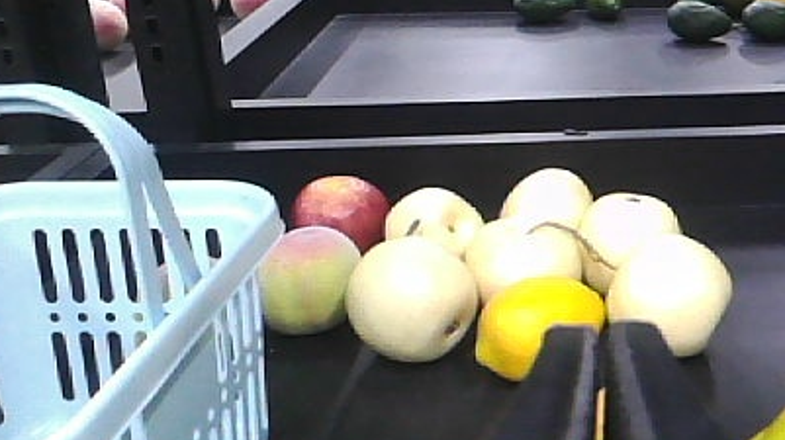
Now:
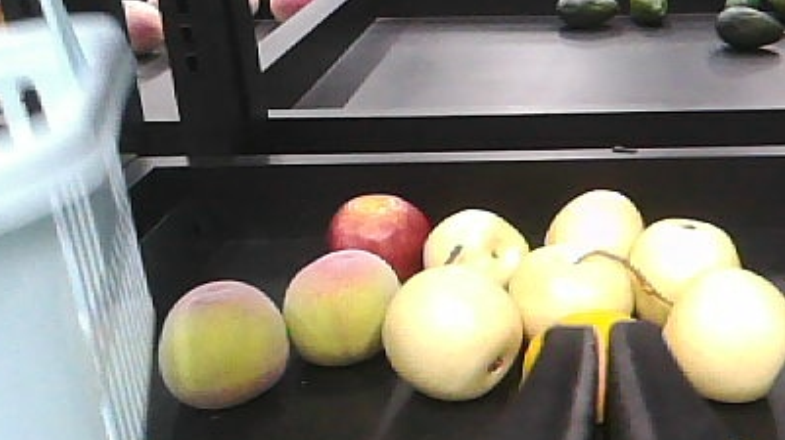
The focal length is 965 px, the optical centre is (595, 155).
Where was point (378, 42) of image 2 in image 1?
[339, 36]
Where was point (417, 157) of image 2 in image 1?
[378, 142]
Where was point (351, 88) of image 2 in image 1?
[313, 80]
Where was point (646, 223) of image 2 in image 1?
[594, 198]
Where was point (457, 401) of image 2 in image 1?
[415, 362]
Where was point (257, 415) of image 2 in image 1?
hidden
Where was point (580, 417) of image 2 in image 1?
on the gripper
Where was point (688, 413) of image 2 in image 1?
on the gripper
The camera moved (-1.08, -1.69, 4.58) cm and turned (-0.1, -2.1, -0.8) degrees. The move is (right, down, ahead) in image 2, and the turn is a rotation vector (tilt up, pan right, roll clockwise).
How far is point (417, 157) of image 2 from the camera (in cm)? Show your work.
Same point in image 1: (378, 142)
Lens distortion: small
Corrected for the turn = (378, 142) rotated by (0.1, 2.1, 0.8) degrees = (415, 138)
Parallax in y = 138 - 157 = -19 px
Pixels from centre = 138 - 155 = -17 px
Depth = (focal length * move down - pixels from centre * move ahead) / parallax = (965 * (-1.69) - (-17) * 4.58) / (-19) = (-1630.85 - (-77.86)) / (-19) = -1552.99 / (-19) = 81.7 cm
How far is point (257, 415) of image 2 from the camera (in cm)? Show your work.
Same point in image 1: hidden, so can't triangulate
Depth: about 60.1 cm
